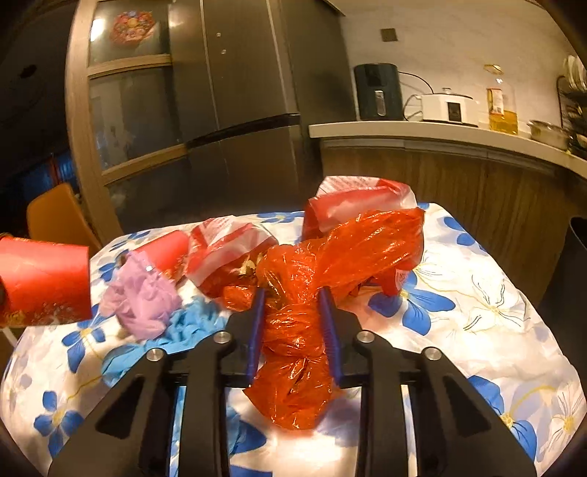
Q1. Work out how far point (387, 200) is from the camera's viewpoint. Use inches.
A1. 5.8

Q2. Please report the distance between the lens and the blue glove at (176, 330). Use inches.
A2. 5.8

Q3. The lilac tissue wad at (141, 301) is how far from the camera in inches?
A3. 6.2

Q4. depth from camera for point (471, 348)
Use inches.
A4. 4.7

